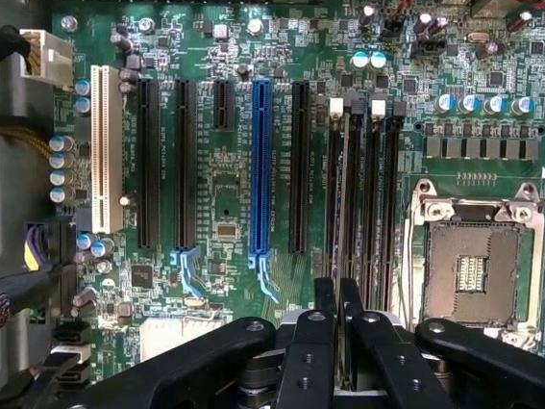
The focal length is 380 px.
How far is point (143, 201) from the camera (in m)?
0.199
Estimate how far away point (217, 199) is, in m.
0.208
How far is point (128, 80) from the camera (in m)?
0.194
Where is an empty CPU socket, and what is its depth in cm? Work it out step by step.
Pixel: (474, 268)
Endpoints: (422, 253), (542, 256)
Size in pixels = sqrt((542 - 422)**2 + (256 - 253)**2) = 120 px
True size ~ 6.5 cm
Depth = focal length * true size / size in pixels = 380 * 6.5 / 120 = 20.6 cm
